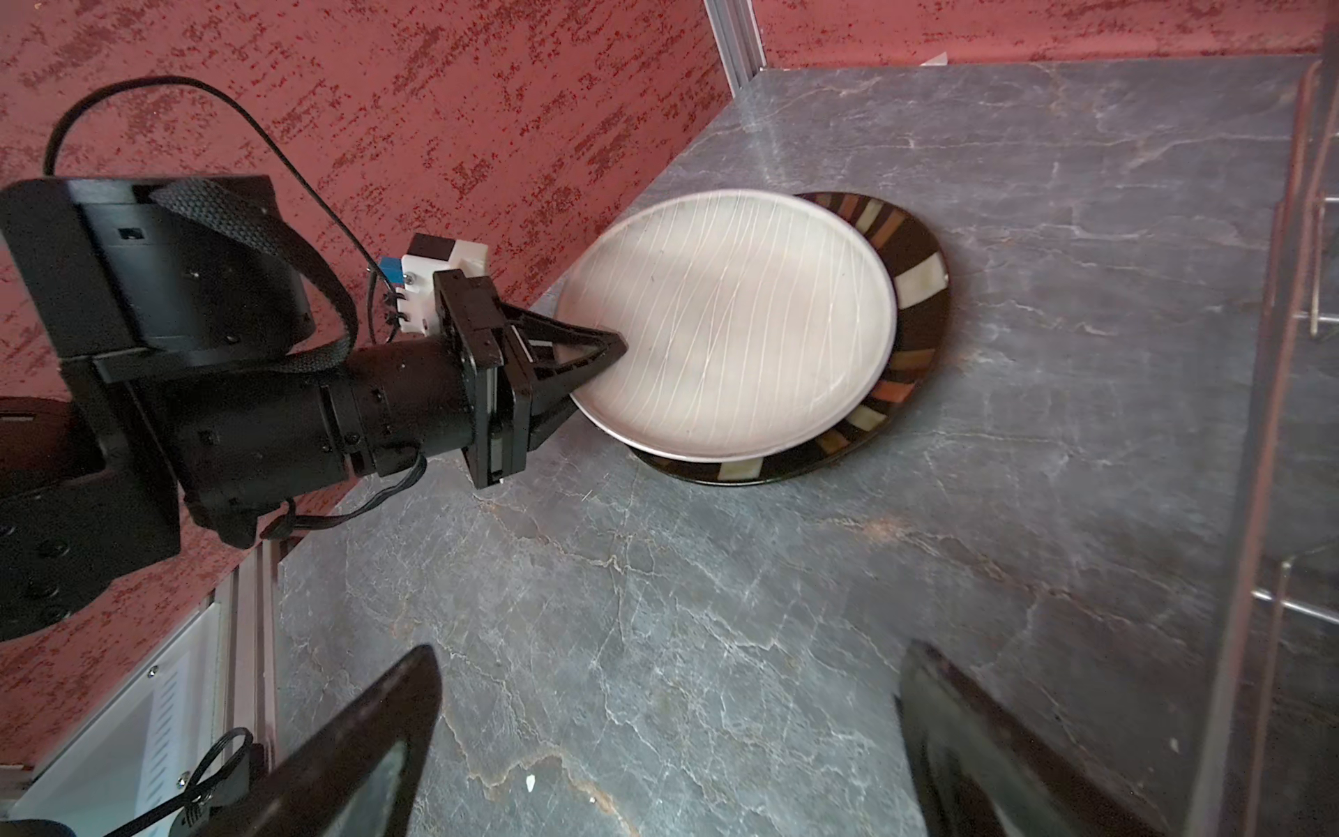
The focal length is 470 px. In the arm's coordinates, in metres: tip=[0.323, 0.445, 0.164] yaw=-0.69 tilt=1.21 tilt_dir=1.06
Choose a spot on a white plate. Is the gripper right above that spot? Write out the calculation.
White plate: pixel (741, 289)
Spot straight below the gripper: (814, 754)
Offset right in the image ≈ 0.013 m, after correcting for the viewing angle (in raw pixels, the point is left of the landing spot)
Offset up in the image ≈ 0.237 m
Image right, in the arm's axes = (cos(yaw), sin(yaw)) = (cos(-0.69), sin(-0.69)) = (0.771, -0.637)
Image up, in the arm's axes = (-sin(yaw), cos(yaw)) = (0.637, 0.771)
Move = offset right * image right + offset up * image up = 0.013 * (0.771, -0.637) + 0.237 * (0.637, 0.771) = (0.161, 0.174) m
Target = tip + move = (0.323, 0.445) + (0.161, 0.174) = (0.484, 0.619) m
Length of the move = sqrt(0.161^2 + 0.174^2) = 0.237 m
Lined up (within 0.02 m)? 0.237 >= 0.02, so no
